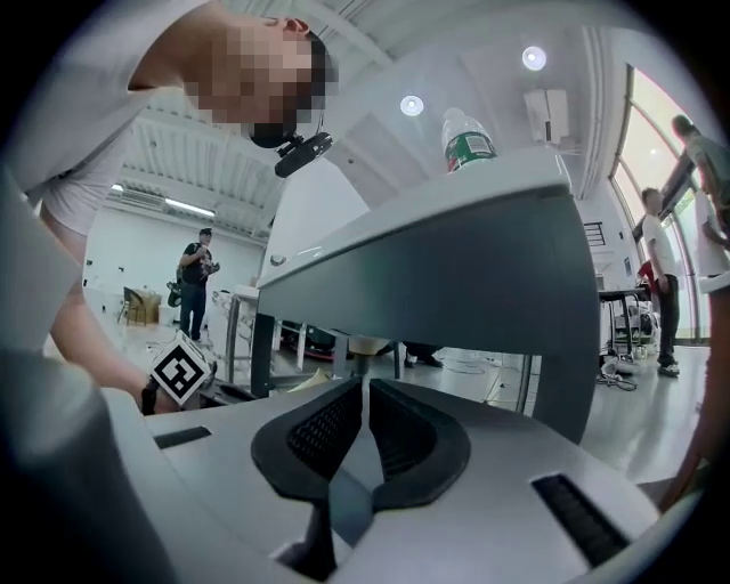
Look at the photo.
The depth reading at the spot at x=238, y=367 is 1.42 m.
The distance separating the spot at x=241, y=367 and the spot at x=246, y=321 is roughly 0.48 m.
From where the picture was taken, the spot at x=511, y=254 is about 0.07 m away.
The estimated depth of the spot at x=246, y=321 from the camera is 1.57 m.
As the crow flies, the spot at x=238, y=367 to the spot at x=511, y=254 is 2.06 m.
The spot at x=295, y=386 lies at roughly 0.55 m from the camera.
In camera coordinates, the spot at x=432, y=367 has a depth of 1.46 m.
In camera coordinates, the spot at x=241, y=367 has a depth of 1.44 m.
